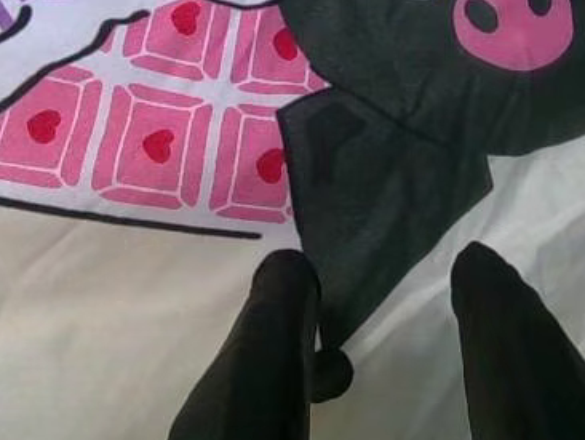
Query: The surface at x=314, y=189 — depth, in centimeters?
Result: Around 17.2 cm.
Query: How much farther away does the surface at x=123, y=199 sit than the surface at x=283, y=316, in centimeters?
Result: Around 7.0 cm.
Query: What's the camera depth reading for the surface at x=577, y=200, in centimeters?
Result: Around 18.9 cm.
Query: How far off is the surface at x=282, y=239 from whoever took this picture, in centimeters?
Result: Around 17.0 cm.
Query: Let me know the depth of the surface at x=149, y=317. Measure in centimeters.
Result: Around 16.4 cm.
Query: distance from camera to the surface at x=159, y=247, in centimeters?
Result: Around 16.2 cm.
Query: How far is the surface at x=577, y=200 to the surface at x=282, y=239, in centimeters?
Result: Around 9.0 cm.
